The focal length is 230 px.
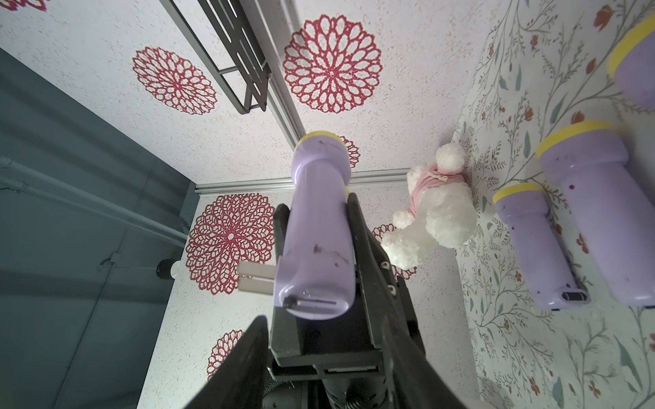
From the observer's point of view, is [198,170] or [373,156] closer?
[373,156]

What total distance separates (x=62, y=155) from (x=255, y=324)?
3.039m

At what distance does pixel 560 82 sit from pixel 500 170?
0.144 metres

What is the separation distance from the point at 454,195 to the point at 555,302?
8.63 inches

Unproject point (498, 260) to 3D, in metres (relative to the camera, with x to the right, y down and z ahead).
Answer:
(0.281, 0.091, 0.369)

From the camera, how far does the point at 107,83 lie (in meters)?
0.532

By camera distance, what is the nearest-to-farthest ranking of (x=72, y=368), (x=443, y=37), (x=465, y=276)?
(x=443, y=37) → (x=465, y=276) → (x=72, y=368)

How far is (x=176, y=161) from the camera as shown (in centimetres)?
80.5

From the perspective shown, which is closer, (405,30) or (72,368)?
(405,30)

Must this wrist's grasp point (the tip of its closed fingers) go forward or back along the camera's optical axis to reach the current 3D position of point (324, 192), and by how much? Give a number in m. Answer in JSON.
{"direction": "forward", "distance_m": 0.034}

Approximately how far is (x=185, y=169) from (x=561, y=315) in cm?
100.7

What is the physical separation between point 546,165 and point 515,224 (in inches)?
3.40

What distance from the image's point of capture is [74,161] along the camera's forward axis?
2101mm

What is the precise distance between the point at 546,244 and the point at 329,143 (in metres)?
0.248

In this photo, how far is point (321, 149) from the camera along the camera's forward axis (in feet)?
0.509

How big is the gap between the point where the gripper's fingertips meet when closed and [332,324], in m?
0.043

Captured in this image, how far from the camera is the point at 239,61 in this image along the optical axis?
1.142 feet

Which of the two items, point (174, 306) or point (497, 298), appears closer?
point (497, 298)

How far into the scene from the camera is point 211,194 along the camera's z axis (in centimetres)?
96.1

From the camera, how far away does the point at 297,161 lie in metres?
0.159

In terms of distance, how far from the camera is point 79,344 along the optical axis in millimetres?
2104

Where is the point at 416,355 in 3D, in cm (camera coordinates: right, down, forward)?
(2.9, 4.5, 7.1)

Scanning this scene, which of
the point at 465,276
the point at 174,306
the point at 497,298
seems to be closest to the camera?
the point at 497,298

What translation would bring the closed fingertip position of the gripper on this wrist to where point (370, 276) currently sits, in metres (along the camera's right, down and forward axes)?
(0.023, -0.014, 0.021)

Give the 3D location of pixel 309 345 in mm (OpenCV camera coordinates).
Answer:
(-9, 77, 131)

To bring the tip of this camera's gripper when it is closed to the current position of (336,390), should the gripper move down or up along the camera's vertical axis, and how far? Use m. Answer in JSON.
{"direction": "down", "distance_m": 0.067}

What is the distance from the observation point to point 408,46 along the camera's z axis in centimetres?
42.7
